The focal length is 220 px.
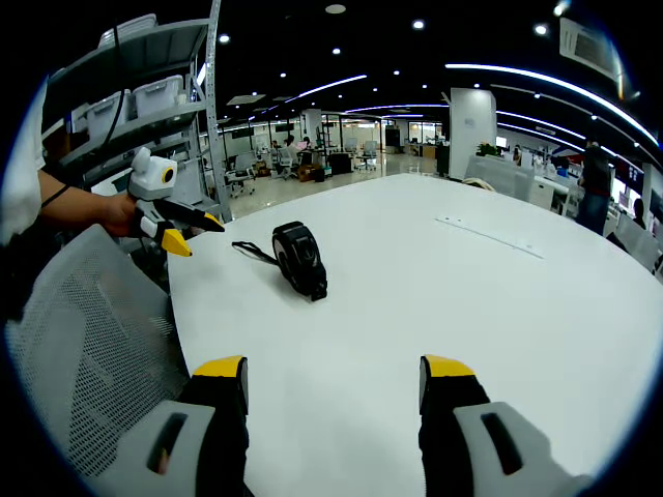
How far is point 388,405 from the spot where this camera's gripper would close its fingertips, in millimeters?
86

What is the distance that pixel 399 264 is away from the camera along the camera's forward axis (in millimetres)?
346

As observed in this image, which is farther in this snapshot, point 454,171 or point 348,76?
point 454,171

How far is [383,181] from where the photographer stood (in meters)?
0.926

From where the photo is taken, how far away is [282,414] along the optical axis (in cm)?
15.2

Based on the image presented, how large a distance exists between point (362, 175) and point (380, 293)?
4479 millimetres

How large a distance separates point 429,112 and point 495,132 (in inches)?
79.16

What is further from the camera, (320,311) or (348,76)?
(348,76)

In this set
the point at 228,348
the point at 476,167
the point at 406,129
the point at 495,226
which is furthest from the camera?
the point at 406,129

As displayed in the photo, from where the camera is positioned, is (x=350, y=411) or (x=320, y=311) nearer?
(x=350, y=411)

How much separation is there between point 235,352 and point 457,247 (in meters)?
0.407

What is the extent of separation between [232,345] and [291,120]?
6.194 metres

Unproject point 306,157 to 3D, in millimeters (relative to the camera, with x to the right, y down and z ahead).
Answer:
(-639, -2179, 4484)

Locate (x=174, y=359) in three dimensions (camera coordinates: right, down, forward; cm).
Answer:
(-21.2, 13.7, 20.8)

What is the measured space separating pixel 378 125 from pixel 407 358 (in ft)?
20.502

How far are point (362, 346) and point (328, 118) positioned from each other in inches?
239.21

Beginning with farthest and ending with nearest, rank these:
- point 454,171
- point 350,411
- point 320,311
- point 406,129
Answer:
point 406,129 > point 454,171 > point 320,311 > point 350,411

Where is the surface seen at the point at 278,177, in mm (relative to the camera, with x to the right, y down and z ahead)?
(-1358, -1883, 4886)

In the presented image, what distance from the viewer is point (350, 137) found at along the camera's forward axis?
5084 millimetres

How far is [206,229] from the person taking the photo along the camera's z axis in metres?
0.340

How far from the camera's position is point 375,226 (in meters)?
0.487

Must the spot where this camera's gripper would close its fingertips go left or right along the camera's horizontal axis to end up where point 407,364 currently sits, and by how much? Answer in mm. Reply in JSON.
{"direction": "right", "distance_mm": 68}

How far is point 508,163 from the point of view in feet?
2.839

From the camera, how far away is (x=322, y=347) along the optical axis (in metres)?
0.219

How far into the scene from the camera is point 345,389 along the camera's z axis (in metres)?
0.174

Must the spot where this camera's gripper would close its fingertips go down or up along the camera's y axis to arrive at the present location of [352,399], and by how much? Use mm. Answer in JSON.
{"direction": "down", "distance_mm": 65}

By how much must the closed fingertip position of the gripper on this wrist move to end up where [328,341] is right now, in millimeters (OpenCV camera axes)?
(-11, 31, 101)
